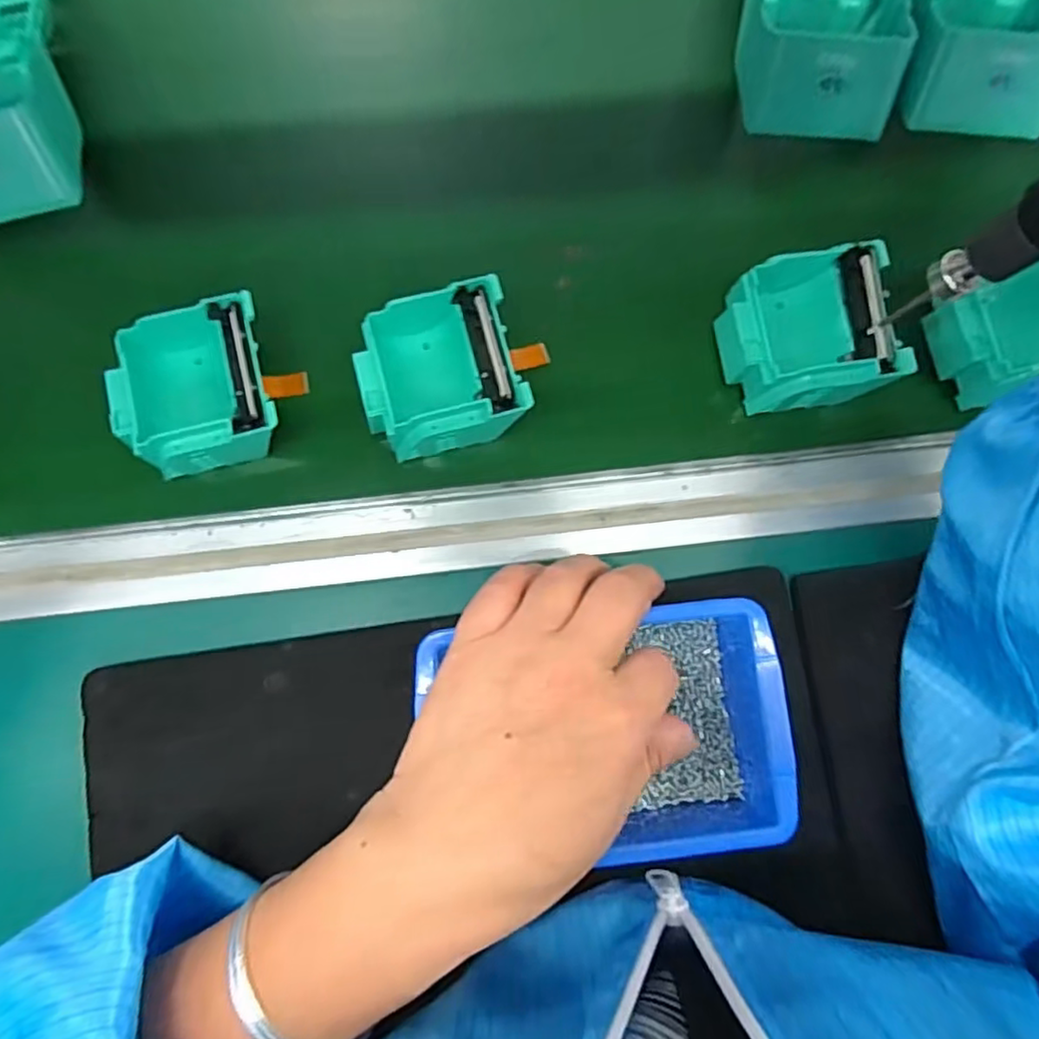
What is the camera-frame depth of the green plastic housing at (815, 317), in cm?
34.1
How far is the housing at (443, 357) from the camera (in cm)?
33.2
